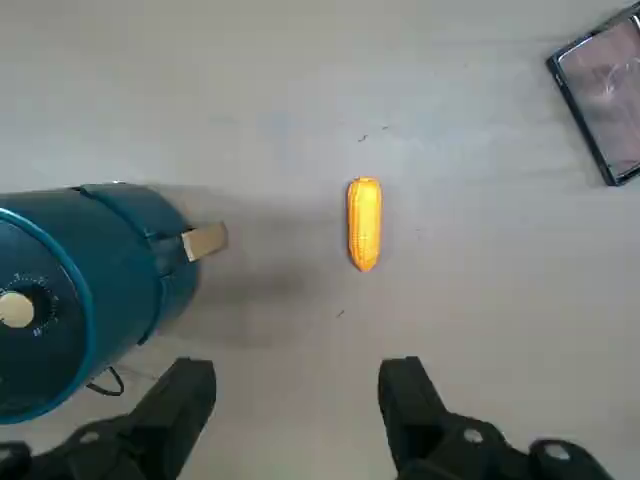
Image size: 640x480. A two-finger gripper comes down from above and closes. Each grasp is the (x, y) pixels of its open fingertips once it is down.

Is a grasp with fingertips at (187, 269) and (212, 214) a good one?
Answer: No

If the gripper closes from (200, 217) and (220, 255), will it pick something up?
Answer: No

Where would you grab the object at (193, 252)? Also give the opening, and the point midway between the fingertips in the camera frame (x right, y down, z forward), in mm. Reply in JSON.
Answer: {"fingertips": [[180, 217], [214, 267]], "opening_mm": 75, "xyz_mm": [-157, -2, 484]}

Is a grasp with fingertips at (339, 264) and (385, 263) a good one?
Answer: No

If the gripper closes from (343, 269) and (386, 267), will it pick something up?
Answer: No

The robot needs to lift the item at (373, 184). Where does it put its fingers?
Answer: [[341, 225], [386, 223]]

